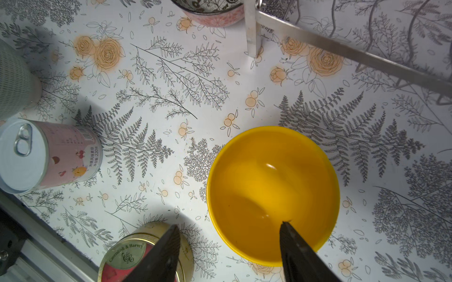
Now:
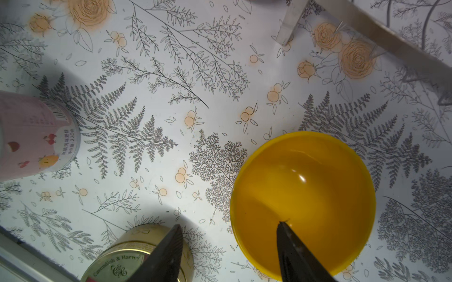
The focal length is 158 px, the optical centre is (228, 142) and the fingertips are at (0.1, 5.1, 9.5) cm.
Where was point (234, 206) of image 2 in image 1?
[214, 202]
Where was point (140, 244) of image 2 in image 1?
[145, 235]
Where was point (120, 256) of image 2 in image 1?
[128, 245]
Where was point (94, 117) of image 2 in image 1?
[111, 136]
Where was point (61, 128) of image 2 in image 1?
[88, 146]
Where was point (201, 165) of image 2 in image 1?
[194, 167]
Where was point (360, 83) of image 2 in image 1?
[332, 79]
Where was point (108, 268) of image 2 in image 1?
[120, 254]
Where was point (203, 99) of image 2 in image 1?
[192, 112]
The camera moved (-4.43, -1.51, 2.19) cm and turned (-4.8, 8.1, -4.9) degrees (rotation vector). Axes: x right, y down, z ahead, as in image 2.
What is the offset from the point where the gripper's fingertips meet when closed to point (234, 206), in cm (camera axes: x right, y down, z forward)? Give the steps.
Match in image 1: (214, 202)
Lens distortion: small
Without the rotation = (214, 202) rotated by (4.8, -8.1, 4.9) degrees = (187, 186)
Shift in x = 187 − 234 = -47 px
Pixels from centre = 187 − 228 = -41 px
Depth = (focal length × move right − pixels from centre × move ahead) ÷ shift = (158 × (-4.43) − (-41) × 2.19) ÷ (-47) = (-699.94 − (-89.79)) ÷ (-47) = -610.15 ÷ (-47) = 13.0 cm
Right of the camera ≈ 0.5 cm
Down from the camera ≈ 4.9 cm
From the fingertips = (right, down, depth) − fingertips = (0.5, 4.9, 13.0) − (0.1, 5.1, 9.5) = (0.4, -0.2, 3.5) cm
Between the fingers? no
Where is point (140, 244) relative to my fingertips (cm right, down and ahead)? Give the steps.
Match in image 1: (145, 235)
Lens distortion: small
Without the rotation = (145, 235) rotated by (4.8, -8.1, 4.9) degrees = (111, 217)
Shift in x = 111 − 140 = -29 px
Pixels from centre = 111 − 228 = -117 px
Depth = (focal length × move right − pixels from centre × move ahead) ÷ shift = (158 × (-4.43) − (-117) × 2.19) ÷ (-29) = (-699.94 − (-256.23)) ÷ (-29) = -443.71 ÷ (-29) = 15.3 cm
Right of the camera ≈ -8.5 cm
Down from the camera ≈ 9.3 cm
From the fingertips = (right, down, depth) − fingertips = (-8.5, 9.3, 15.3) − (0.1, 5.1, 9.5) = (-8.6, 4.2, 5.8) cm
Between the fingers? no
